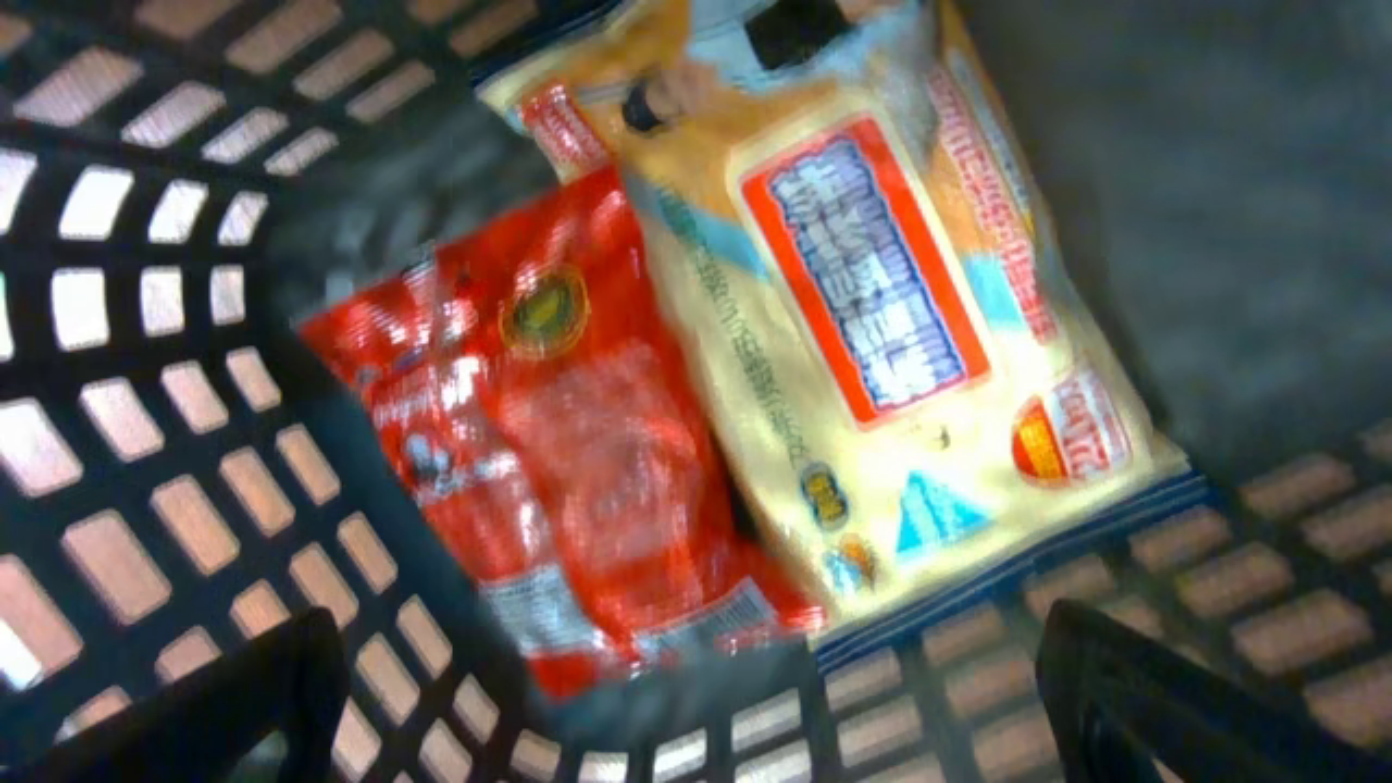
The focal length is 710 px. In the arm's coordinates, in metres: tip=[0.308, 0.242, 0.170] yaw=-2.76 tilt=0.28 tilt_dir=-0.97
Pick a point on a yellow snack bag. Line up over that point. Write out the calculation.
Yellow snack bag: at (925, 409)
Going straight down, the gripper lands at: (720, 426)
Error right in the image ≈ 0.061 m
Error up in the image ≈ 0.007 m
Image right, in the arm's axes = (cos(yaw), sin(yaw)) = (cos(-2.76), sin(-2.76)) = (-0.928, -0.372)
Image up, in the arm's axes = (-sin(yaw), cos(yaw)) = (0.372, -0.928)
Move = error right × image right + error up × image up = 0.061 × (-0.928, -0.372) + 0.007 × (0.372, -0.928) = (-0.054, -0.029) m
Goal = tip + move = (0.308, 0.242) + (-0.054, -0.029) = (0.254, 0.213) m
Distance to move = √((-0.054)² + (-0.029)²) = 0.061 m
Lined up to begin with (within 0.02 m)? 0.061 ≥ 0.02, so no
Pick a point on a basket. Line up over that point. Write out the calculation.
Basket: at (209, 512)
Going straight down, the gripper lands at: (720, 426)
Error right in the image ≈ -0.140 m
Error up in the image ≈ -0.018 m
Image right, in the arm's axes = (cos(yaw), sin(yaw)) = (cos(-2.76), sin(-2.76)) = (-0.928, -0.372)
Image up, in the arm's axes = (-sin(yaw), cos(yaw)) = (0.372, -0.928)
Move = error right × image right + error up × image up = -0.140 × (-0.928, -0.372) + (-0.018) × (0.372, -0.928) = (0.123, 0.069) m
Goal = tip + move = (0.308, 0.242) + (0.123, 0.069) = (0.431, 0.311) m
Distance to move = √(0.123² + 0.069²) = 0.141 m
Lined up to begin with (within 0.02 m)? 0.141 ≥ 0.02, so no
